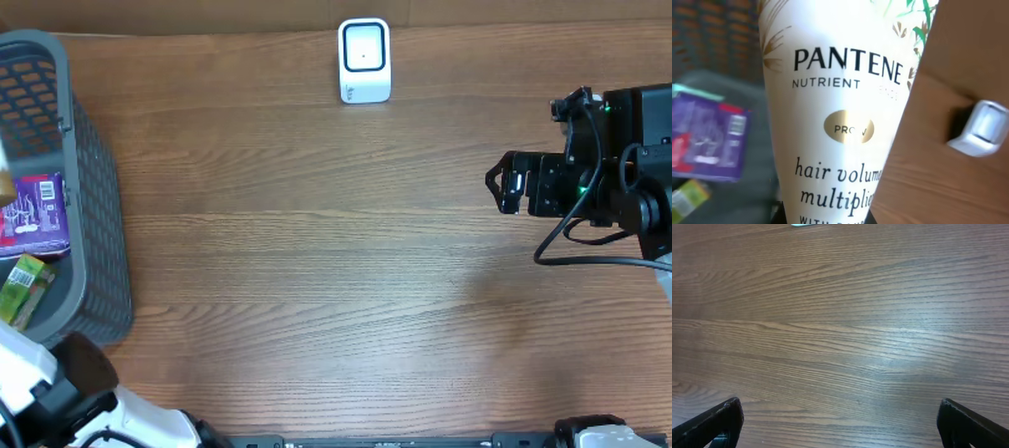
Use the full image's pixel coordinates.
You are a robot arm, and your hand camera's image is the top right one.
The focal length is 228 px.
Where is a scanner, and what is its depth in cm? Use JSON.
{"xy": [983, 125], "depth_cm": 54.4}
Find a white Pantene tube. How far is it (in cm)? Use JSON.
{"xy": [835, 104], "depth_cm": 5.6}
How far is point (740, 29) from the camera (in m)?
0.320
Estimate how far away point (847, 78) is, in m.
0.057
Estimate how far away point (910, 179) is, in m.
0.546
